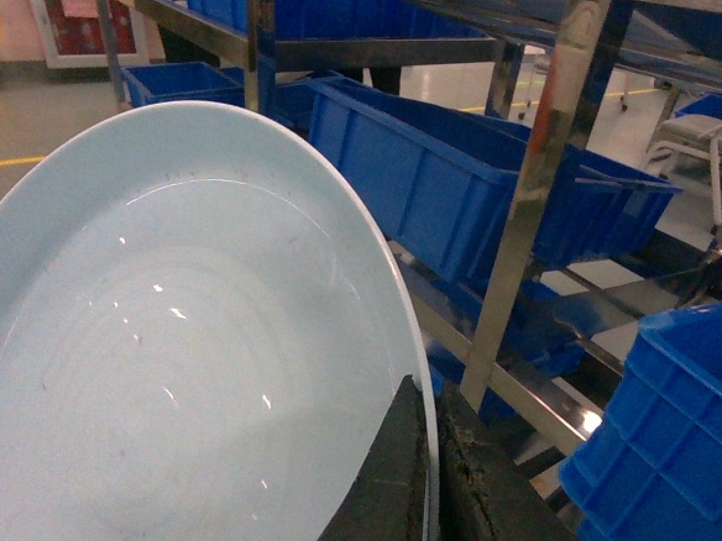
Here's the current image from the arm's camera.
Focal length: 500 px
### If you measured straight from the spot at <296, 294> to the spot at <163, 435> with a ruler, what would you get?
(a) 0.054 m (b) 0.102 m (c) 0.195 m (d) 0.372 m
a

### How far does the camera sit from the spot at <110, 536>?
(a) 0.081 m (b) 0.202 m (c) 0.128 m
c

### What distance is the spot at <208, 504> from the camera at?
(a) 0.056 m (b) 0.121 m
b

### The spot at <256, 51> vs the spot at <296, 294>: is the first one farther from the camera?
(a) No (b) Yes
b

